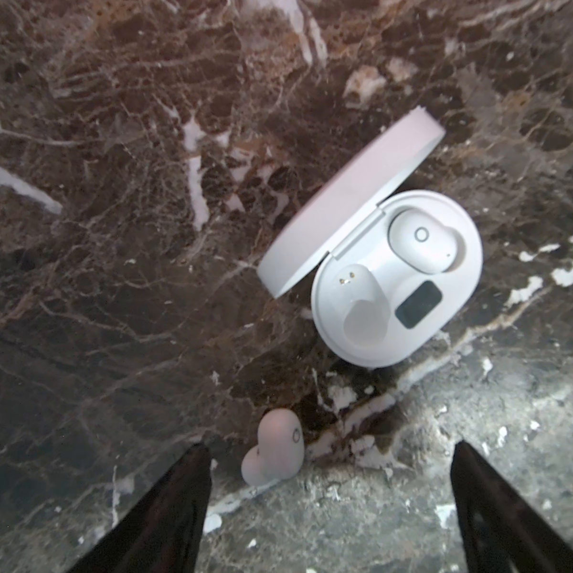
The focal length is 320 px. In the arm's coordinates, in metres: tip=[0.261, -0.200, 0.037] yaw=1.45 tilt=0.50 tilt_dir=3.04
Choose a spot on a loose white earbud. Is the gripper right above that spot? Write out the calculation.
Loose white earbud: pixel (275, 454)
Where the gripper would land: (325, 423)
Error right in the picture ≈ -0.017 m
Error up in the picture ≈ -0.004 m
Picture right, in the arm's axes = (cos(yaw), sin(yaw)) = (cos(1.45), sin(1.45)) = (0.121, 0.993)
Picture up, in the arm's axes = (-sin(yaw), cos(yaw)) = (-0.993, 0.121)
Move = error right × picture right + error up × picture up = -0.017 × (0.121, 0.993) + (-0.004) × (-0.993, 0.121) = (0.002, -0.017) m
Target = tip + move = (0.261, -0.200) + (0.002, -0.017) = (0.263, -0.217) m
Distance to move = √(0.002² + (-0.017)²) = 0.017 m
Lined up (within 0.02 m)? 0.017 < 0.02, so yes
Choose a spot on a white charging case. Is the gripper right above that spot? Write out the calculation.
White charging case: pixel (393, 318)
Where the gripper would land: (325, 423)
Error right in the picture ≈ 0.023 m
Error up in the picture ≈ 0.038 m
Picture right, in the arm's axes = (cos(yaw), sin(yaw)) = (cos(1.45), sin(1.45)) = (0.121, 0.993)
Picture up, in the arm's axes = (-sin(yaw), cos(yaw)) = (-0.993, 0.121)
Move = error right × picture right + error up × picture up = 0.023 × (0.121, 0.993) + 0.038 × (-0.993, 0.121) = (-0.035, 0.027) m
Target = tip + move = (0.261, -0.200) + (-0.035, 0.027) = (0.226, -0.173) m
Distance to move = √((-0.035)² + 0.027²) = 0.044 m
Lined up (within 0.02 m)? 0.044 ≥ 0.02, so no
